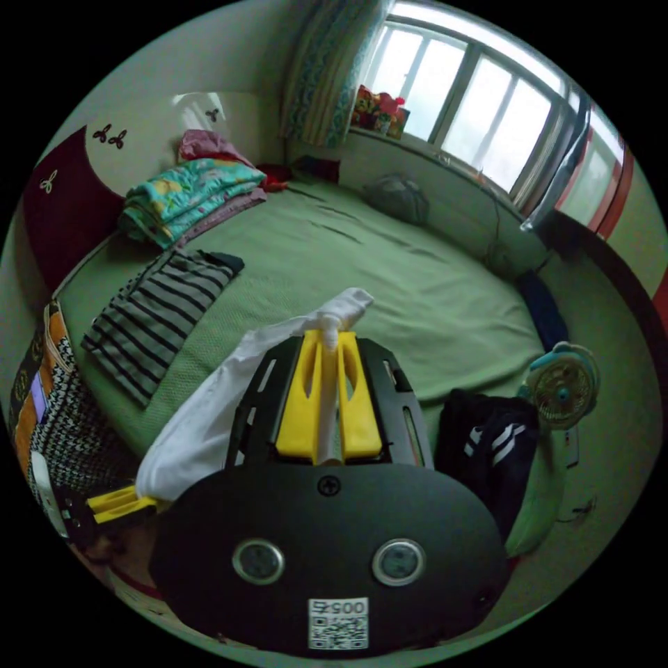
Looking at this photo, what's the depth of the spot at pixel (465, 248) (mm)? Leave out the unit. 1051
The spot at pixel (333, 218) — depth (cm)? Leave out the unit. 75.4
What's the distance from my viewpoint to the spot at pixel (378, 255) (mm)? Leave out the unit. 659
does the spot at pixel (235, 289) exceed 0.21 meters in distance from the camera Yes
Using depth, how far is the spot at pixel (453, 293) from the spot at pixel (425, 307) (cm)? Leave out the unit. 22.5
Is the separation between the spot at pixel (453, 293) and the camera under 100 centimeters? Yes
